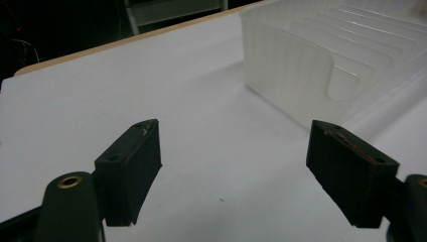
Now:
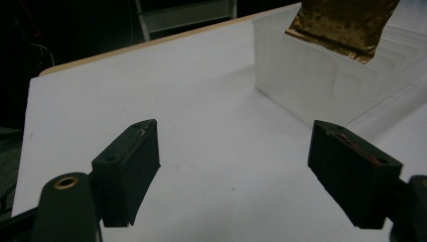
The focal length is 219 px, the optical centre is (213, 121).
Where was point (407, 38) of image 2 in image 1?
[404, 30]
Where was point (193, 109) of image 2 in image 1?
[180, 110]
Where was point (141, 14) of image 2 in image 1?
[129, 7]
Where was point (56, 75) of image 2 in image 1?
[32, 74]
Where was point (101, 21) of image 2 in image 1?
[87, 15]
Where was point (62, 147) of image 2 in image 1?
[36, 156]
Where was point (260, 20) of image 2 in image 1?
[249, 13]
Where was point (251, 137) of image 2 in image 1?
[241, 140]
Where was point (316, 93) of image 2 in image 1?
[310, 92]
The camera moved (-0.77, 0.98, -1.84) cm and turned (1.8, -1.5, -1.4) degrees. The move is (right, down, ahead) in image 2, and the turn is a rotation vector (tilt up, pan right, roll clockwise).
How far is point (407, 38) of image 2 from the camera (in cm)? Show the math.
Same point in image 1: (404, 30)
Lens distortion: small
Without the rotation = (404, 30) rotated by (-1.8, 1.5, 1.4) degrees = (414, 41)
Shift in x = 414 - 407 = 7 px, too small to triangulate
Depth ~ 29.5 cm
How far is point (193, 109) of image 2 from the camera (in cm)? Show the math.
Same point in image 1: (180, 110)
Lens distortion: small
Without the rotation = (180, 110) rotated by (-1.8, 1.5, 1.4) degrees = (186, 116)
Shift in x = 186 - 193 = -7 px, too small to triangulate
Depth ~ 28.9 cm
